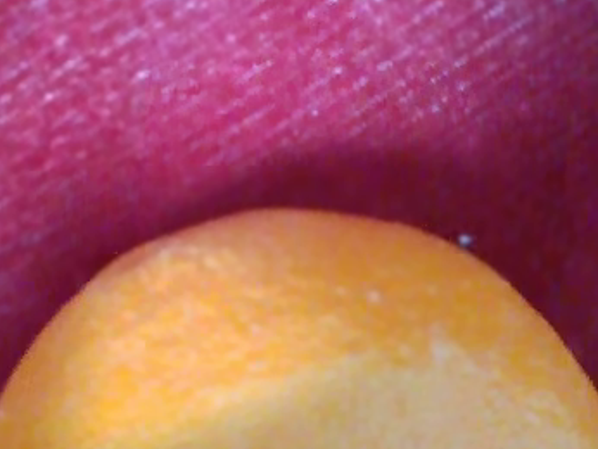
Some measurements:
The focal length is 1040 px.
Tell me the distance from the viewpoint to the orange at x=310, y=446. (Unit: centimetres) 8.3 cm.
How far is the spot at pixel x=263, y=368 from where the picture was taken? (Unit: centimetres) 8.5 cm.
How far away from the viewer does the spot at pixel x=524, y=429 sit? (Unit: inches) 3.4 in.
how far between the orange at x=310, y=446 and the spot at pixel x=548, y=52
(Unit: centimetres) 6.2 cm.
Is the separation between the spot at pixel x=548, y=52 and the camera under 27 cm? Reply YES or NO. YES.
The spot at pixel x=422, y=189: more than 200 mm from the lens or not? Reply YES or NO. NO.
